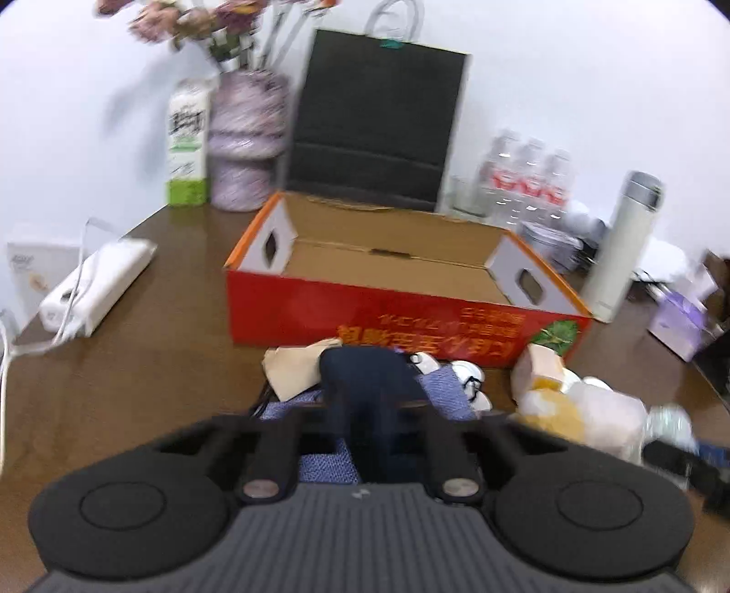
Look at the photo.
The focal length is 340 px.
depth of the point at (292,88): 50 centimetres.
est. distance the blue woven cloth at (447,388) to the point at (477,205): 43 centimetres.
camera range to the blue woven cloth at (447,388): 21 centimetres.
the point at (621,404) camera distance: 21 centimetres.
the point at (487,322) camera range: 26 centimetres.
